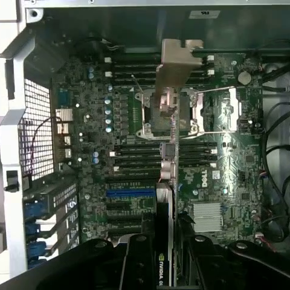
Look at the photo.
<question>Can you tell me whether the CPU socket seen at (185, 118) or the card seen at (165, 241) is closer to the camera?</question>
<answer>Pretty sure it's the card.</answer>
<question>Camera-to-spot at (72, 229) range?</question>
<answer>That's 0.335 metres.</answer>
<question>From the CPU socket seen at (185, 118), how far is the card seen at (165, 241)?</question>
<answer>Just about 0.243 metres.</answer>
